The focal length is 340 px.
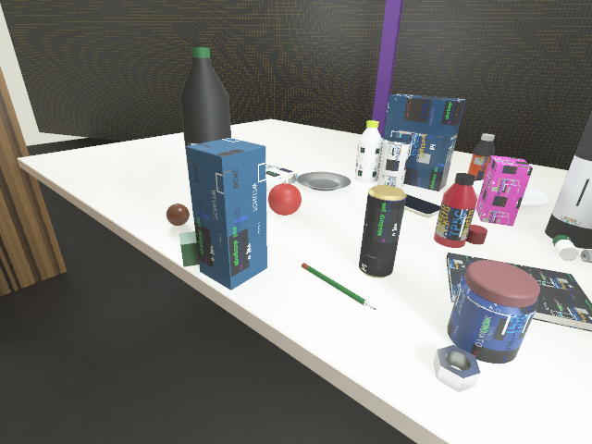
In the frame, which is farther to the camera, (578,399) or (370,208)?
(370,208)

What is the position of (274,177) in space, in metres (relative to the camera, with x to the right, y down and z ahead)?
(-0.055, -0.114, 0.858)

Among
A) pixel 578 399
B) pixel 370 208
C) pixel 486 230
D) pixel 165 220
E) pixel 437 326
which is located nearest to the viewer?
pixel 578 399

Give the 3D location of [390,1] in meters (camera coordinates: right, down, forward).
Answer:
(0.585, -1.362, 2.083)

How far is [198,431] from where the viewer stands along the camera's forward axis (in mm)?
948

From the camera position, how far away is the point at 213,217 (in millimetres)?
446

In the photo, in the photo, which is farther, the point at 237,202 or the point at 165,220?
the point at 165,220

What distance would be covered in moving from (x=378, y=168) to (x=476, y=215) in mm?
281

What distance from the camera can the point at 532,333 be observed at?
0.42m

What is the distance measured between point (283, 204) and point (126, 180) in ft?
1.54

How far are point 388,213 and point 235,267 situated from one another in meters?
0.23

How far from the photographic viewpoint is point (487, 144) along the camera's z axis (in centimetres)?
88.5

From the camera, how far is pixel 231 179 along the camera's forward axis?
417mm

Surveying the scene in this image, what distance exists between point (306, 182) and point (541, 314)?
0.58 metres

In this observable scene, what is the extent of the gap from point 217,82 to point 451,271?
49.9 centimetres

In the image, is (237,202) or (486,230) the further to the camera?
(486,230)

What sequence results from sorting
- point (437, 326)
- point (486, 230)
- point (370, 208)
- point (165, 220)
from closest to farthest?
1. point (437, 326)
2. point (370, 208)
3. point (486, 230)
4. point (165, 220)

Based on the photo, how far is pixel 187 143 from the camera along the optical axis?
621mm

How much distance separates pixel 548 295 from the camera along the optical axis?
46.6cm

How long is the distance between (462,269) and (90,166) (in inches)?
39.49

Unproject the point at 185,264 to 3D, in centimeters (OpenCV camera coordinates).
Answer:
(-17.3, 6.6, 52.7)

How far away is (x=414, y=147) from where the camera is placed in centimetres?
86.3

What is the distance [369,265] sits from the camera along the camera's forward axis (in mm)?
507
